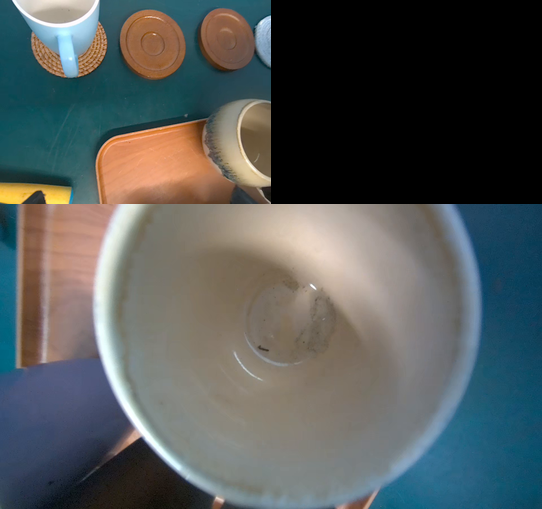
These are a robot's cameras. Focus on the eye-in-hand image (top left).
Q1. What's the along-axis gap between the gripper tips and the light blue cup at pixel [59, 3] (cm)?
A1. That'd be 19.9 centimeters.

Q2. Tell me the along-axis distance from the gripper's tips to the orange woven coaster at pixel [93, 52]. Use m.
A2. Around 0.208 meters to go.

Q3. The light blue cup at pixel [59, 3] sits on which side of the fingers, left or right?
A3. Left, no doubt.

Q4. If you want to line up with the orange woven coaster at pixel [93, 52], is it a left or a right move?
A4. Going by the photo, left.

